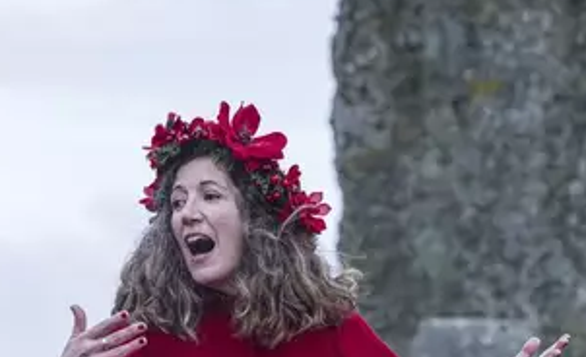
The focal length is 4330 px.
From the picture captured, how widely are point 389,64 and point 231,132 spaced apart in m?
12.3

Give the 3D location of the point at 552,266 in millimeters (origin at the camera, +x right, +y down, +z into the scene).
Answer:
(1208, 412, 20201)

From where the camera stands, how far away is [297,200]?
819 cm

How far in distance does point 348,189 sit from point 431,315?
0.74 metres

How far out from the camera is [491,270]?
799 inches

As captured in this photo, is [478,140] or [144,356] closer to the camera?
[144,356]

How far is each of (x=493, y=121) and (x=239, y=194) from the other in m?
12.2

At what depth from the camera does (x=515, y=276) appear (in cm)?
2025

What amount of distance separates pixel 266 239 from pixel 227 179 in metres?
0.14

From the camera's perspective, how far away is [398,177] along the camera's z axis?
20.4 meters

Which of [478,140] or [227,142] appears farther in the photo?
[478,140]

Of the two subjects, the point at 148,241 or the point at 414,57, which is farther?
the point at 414,57

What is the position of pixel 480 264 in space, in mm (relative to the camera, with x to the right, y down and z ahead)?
(879, 405, 20330)

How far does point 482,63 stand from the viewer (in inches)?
804

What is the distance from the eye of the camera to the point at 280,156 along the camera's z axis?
819 centimetres

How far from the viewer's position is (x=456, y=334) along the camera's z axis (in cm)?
1579

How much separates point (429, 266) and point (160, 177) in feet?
39.9

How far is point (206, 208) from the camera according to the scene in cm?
805

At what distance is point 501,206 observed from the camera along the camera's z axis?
66.6ft

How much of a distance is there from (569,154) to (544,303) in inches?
27.8

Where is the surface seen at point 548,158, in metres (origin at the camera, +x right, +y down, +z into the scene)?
(1.19, -0.10, 20.24)
